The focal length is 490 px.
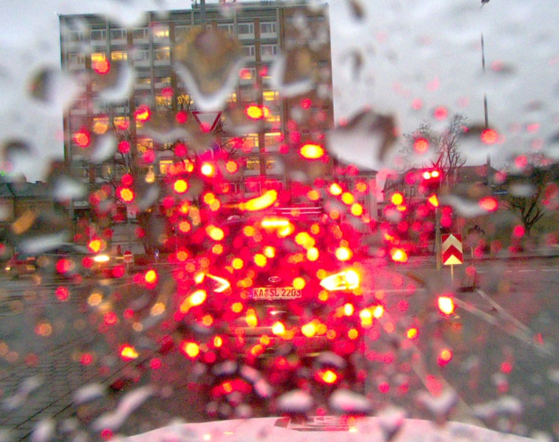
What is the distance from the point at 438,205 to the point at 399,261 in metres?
1.71

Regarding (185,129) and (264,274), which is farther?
(185,129)

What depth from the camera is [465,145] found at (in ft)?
39.3

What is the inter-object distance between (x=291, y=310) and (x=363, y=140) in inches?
458

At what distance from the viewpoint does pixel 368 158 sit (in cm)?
1575

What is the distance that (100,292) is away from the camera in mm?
28834

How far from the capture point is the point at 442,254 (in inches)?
482

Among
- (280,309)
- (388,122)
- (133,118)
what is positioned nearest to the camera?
(280,309)

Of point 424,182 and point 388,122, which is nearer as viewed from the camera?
point 424,182

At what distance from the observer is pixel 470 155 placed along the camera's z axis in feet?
49.0

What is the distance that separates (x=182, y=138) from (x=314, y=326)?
357 inches

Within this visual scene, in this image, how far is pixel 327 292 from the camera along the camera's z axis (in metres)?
4.81

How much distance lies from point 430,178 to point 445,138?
336 cm

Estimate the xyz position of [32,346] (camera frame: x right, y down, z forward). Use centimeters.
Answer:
(-353, 178, 731)

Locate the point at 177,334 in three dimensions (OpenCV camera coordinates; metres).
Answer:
(-1.44, 1.60, 7.12)

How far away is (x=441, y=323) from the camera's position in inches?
473

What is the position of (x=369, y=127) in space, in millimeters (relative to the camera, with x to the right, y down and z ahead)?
(2885, -2922, 15667)

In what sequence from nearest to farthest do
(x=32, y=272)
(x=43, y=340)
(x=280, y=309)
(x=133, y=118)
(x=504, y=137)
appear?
(x=280, y=309)
(x=43, y=340)
(x=504, y=137)
(x=133, y=118)
(x=32, y=272)

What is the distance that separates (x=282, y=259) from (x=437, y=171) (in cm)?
852

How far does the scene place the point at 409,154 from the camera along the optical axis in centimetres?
1548

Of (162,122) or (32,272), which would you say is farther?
(32,272)

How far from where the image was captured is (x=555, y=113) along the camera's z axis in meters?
11.2

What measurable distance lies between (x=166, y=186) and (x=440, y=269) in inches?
286
